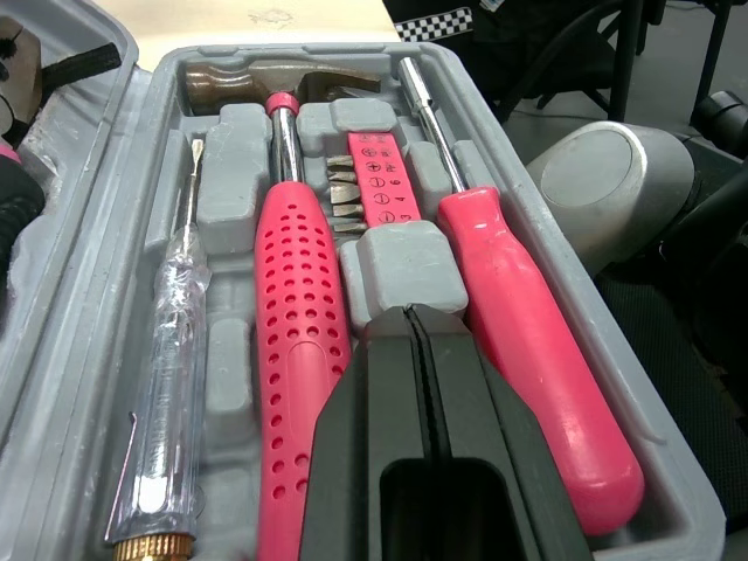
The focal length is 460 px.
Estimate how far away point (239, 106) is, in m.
0.16
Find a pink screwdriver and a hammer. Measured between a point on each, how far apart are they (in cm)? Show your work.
Pink screwdriver: pixel (526, 326), depth ≈ 10.0 cm
Hammer: pixel (298, 303), depth ≈ 10.3 cm
Gap in the image plane ≈ 5.0 cm
Depth gap = 10.3 - 10.0 = 0.3 cm
Distance = sqrt(gap in the image plane^2 + depth gap^2) = sqrt(5.0^2 + 0.3^2) = 5.0 cm
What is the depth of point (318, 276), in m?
0.11
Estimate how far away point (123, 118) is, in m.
0.14
